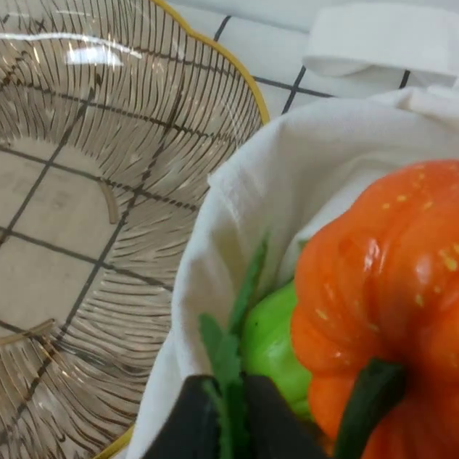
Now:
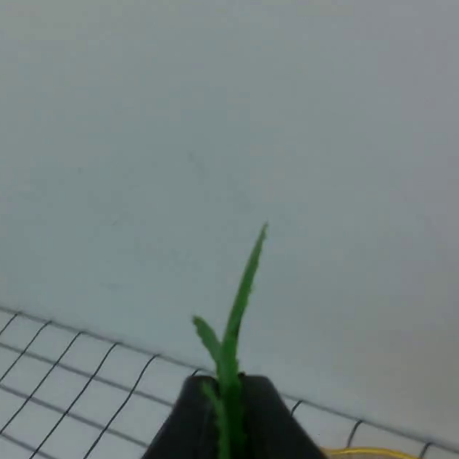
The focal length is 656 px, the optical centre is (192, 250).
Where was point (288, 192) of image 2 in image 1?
out of view
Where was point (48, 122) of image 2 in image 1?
out of view
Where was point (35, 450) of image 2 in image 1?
out of view
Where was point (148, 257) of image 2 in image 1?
out of view
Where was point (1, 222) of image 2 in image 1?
out of view
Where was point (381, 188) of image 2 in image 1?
out of view
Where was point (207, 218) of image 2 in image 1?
out of view
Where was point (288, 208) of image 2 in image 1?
out of view
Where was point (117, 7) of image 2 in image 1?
out of view
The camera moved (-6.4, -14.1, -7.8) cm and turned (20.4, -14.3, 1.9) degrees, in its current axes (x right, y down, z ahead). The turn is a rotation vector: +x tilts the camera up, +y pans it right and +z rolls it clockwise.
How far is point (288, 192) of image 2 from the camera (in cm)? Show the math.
Match in image 1: out of view, so can't triangulate
Estimated depth ≈ 36.1 cm
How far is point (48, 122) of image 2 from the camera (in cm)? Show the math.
Match in image 1: out of view, so can't triangulate
Estimated depth ≈ 42.2 cm
